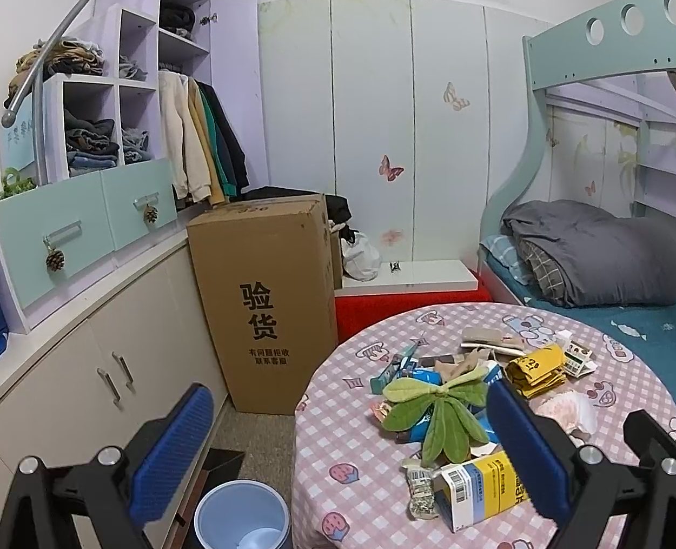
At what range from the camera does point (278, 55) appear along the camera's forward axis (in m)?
1.410

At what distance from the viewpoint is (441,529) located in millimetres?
230

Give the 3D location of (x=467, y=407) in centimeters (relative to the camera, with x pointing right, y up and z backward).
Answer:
(15.1, -15.4, -34.6)

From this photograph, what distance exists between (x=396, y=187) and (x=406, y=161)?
14.7 cm

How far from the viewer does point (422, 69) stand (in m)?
1.404

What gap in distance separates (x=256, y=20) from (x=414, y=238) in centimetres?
144.2

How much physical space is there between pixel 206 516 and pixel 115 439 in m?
0.306

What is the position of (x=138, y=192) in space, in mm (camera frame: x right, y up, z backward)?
(-636, 268, -905)

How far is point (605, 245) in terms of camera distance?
3.415 ft

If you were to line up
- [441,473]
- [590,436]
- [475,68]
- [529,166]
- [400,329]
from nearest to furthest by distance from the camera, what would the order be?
1. [441,473]
2. [590,436]
3. [400,329]
4. [475,68]
5. [529,166]

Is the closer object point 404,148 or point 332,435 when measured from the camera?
point 332,435

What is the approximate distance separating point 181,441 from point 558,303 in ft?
4.445

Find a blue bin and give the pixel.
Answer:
(242, 524)

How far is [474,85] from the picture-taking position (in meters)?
1.408

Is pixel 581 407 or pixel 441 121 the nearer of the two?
pixel 581 407

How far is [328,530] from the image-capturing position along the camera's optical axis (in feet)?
0.802

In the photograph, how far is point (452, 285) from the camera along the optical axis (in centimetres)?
149.3

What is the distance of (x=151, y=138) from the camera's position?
1.030 meters
